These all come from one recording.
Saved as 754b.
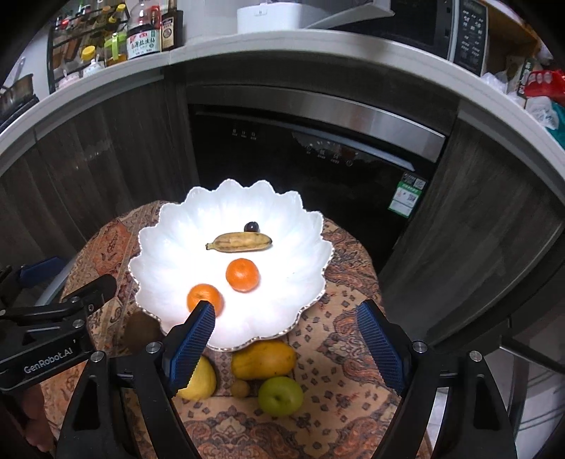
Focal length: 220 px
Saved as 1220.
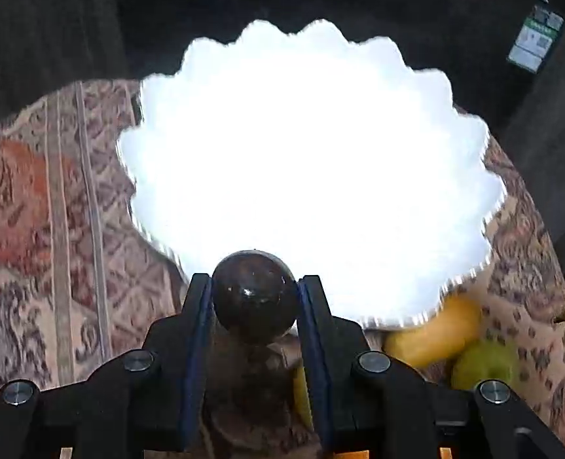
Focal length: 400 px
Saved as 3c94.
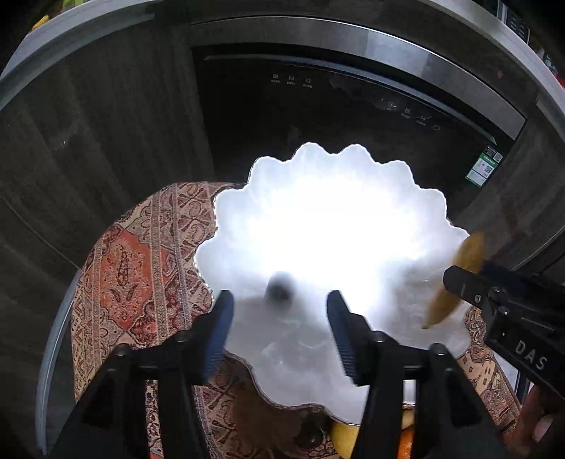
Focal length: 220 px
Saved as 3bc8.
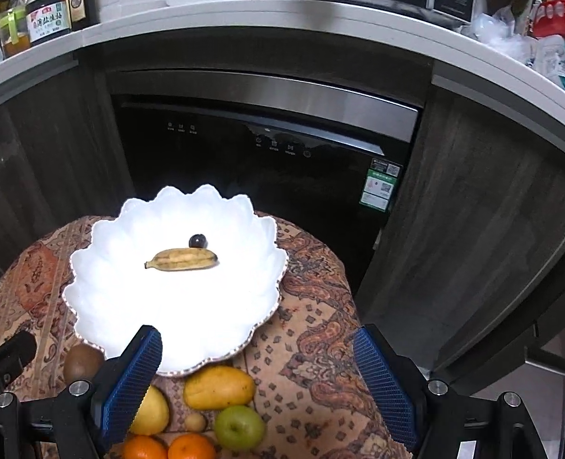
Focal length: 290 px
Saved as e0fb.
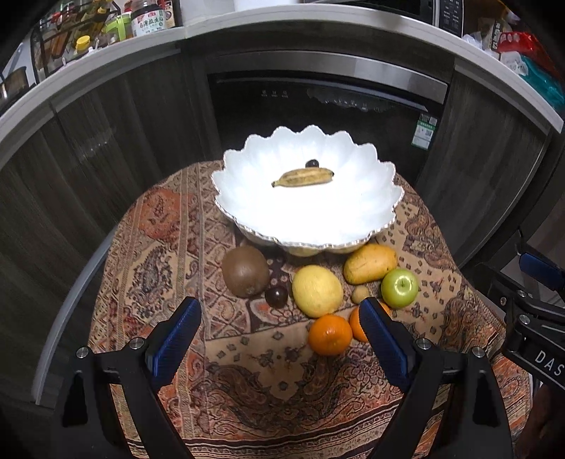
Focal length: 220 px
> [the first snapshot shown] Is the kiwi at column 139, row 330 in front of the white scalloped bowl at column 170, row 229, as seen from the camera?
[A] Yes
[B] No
A
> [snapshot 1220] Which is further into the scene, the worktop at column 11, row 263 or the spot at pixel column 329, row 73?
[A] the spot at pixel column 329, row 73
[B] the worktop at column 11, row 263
A
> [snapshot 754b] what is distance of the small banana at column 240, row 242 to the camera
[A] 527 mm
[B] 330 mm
B
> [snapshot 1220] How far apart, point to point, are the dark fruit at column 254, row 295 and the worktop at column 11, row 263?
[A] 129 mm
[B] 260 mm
B
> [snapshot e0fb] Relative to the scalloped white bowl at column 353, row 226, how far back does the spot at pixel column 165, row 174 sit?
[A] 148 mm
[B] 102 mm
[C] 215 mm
C
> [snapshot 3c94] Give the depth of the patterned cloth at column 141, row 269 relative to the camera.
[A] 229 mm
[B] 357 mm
A
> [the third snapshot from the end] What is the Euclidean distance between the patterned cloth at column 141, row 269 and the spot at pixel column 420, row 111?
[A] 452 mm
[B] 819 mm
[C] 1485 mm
A
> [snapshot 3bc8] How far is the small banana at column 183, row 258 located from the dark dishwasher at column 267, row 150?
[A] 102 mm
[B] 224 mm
B
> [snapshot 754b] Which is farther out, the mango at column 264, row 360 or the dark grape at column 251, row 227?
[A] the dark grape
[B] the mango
A
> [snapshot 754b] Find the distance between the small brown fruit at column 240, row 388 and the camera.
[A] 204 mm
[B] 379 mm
A
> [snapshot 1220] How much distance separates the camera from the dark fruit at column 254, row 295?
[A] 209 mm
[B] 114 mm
B
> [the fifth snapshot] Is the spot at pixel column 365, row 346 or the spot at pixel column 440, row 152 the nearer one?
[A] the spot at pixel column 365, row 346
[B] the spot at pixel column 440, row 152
A
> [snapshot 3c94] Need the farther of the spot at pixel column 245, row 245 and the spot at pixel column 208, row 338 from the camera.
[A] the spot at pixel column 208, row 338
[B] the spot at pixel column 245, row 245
B
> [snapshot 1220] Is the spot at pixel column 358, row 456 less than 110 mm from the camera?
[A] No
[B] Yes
A
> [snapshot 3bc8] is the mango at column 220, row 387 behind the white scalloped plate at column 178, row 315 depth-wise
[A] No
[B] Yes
A
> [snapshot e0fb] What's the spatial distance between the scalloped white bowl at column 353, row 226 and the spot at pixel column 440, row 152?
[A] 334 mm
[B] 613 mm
A
